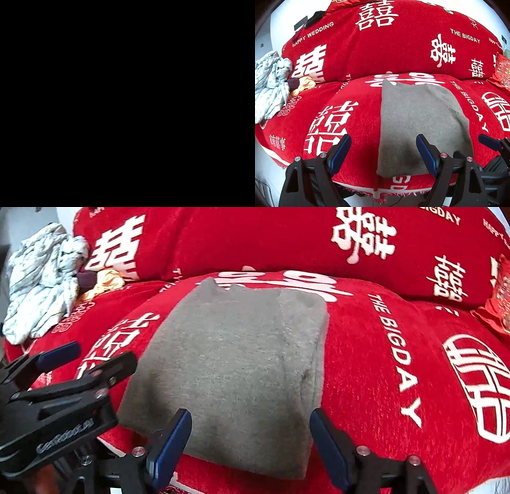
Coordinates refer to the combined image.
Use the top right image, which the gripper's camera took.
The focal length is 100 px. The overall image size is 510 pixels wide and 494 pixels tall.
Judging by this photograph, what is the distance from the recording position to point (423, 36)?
1.333 feet

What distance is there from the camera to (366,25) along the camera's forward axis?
1.342 feet

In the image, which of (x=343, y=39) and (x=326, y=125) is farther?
(x=343, y=39)

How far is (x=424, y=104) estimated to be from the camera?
21.9cm

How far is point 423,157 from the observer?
0.09m

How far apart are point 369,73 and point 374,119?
38.2cm

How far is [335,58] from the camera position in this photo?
49.8 centimetres

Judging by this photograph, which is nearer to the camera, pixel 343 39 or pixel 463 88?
pixel 463 88

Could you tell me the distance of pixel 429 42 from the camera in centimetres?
41.5

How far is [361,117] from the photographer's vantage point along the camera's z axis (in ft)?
0.90

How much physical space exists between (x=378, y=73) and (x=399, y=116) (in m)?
0.43

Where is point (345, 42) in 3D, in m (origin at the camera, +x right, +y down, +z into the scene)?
(-0.227, -0.394, 0.464)

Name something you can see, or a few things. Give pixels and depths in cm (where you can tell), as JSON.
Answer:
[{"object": "backrest", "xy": [382, 47], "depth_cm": 45.7}, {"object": "red sofa cover", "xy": [357, 98], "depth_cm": 35.1}, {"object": "grey folded garment", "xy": [414, 119], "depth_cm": 18.8}, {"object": "orange cloth", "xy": [302, 84], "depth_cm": 53.0}, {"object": "red embroidered cushion", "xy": [501, 71]}]

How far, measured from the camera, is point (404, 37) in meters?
0.42

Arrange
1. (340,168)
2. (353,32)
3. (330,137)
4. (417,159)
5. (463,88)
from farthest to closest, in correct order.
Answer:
(353,32) → (463,88) → (330,137) → (340,168) → (417,159)

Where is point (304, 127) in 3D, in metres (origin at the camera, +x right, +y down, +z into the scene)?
(-0.308, 0.077, 0.287)

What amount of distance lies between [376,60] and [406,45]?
0.19 metres

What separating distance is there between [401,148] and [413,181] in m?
0.11
